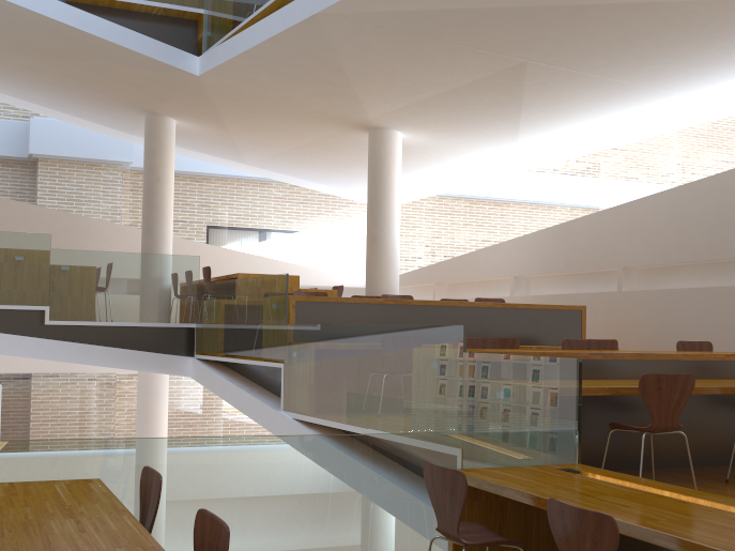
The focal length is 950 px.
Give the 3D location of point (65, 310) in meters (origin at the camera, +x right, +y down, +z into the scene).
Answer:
(-3.22, 0.38, 10.12)

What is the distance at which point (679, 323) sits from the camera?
9510 millimetres

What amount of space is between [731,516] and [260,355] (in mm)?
5873

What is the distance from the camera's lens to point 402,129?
1197cm

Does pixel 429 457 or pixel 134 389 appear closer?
pixel 429 457

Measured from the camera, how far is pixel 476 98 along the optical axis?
1015 centimetres

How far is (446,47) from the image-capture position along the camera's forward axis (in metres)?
8.54

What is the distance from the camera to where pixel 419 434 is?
462cm

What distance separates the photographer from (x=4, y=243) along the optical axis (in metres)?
9.91

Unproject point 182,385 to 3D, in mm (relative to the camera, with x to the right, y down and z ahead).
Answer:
(-2993, 1783, 15288)

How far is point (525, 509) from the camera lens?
4689 millimetres

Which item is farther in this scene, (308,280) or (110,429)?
(308,280)

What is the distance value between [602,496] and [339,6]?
508cm

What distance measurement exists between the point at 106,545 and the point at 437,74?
7294mm

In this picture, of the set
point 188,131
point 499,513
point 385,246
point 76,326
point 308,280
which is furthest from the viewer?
point 308,280

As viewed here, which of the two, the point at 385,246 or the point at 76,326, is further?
the point at 385,246

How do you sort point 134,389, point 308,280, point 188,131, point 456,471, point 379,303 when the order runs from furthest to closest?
point 308,280
point 134,389
point 188,131
point 379,303
point 456,471

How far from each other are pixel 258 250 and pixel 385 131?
4638 mm

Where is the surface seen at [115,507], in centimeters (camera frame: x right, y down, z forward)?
(-92, 85, 344)

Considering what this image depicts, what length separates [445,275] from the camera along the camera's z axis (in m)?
14.1

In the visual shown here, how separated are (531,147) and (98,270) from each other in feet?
18.0

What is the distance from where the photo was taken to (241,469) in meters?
4.33

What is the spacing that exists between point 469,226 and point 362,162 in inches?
72.9
